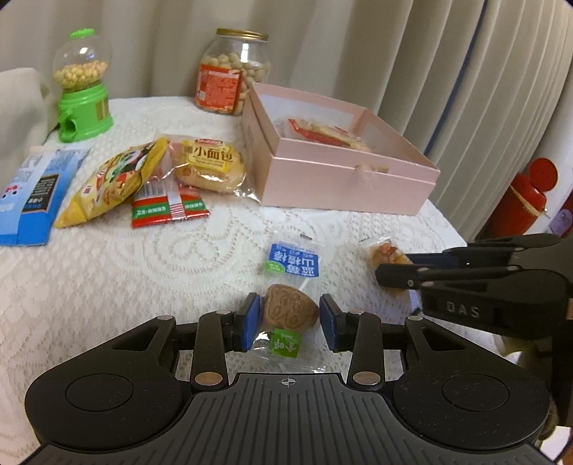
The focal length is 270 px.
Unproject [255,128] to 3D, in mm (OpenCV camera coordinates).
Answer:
(-34, -116, 271)

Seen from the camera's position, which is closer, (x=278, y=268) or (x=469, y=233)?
(x=278, y=268)

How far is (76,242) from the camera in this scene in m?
0.160

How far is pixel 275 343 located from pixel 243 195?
156 millimetres

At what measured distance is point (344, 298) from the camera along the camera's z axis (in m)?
0.191

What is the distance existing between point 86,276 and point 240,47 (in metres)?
0.394

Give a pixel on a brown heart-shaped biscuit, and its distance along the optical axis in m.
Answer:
(291, 309), 0.145 m

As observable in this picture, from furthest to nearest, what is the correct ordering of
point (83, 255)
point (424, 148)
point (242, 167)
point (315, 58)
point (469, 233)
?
point (469, 233), point (424, 148), point (315, 58), point (242, 167), point (83, 255)

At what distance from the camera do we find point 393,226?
28.2cm

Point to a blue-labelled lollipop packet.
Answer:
(293,260)

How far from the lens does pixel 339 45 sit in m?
0.460

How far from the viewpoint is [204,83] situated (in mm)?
368

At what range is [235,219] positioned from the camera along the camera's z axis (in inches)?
8.85

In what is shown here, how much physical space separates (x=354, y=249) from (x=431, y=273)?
9.6cm

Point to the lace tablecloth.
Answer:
(107, 286)

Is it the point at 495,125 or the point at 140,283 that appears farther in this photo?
the point at 495,125

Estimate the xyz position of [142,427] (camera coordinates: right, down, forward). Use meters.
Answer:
(-0.031, 0.041, 0.039)

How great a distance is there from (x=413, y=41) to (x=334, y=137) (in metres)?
0.406

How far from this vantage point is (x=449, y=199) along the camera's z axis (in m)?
0.863

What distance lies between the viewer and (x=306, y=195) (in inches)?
9.77
